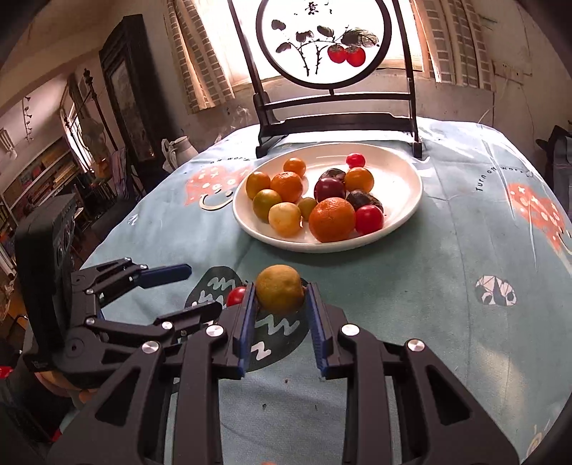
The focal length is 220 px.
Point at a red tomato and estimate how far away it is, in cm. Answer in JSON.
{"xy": [368, 217], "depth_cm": 19.1}
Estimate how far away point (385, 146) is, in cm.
37.7
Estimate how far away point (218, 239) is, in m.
0.292
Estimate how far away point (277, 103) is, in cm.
44.8
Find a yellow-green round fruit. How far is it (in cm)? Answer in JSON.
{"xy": [306, 204], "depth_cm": 25.5}
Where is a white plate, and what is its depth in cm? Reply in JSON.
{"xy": [398, 187], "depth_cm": 26.9}
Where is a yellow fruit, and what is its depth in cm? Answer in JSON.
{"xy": [279, 284], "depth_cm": 11.5}
